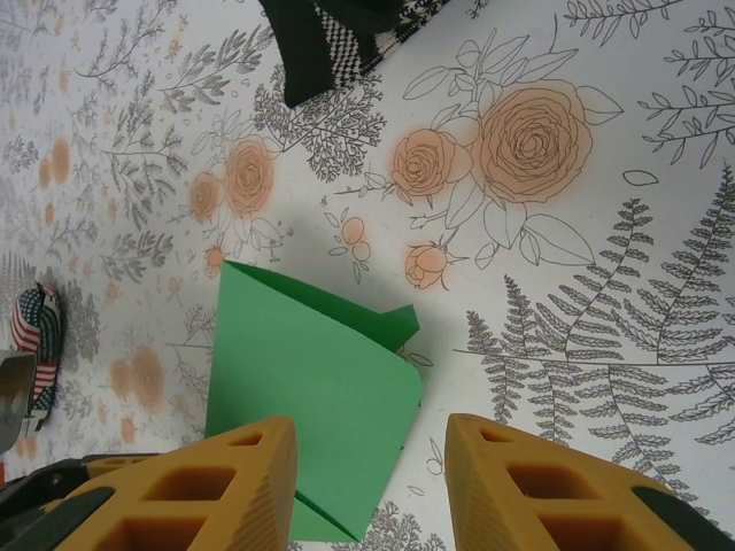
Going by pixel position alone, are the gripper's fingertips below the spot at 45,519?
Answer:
no
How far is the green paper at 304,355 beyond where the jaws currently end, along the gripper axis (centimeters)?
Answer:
approx. 8.3 cm
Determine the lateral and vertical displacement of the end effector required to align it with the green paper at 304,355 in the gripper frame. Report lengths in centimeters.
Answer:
left: 2.7 cm; down: 4.0 cm
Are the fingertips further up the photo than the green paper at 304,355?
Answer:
no
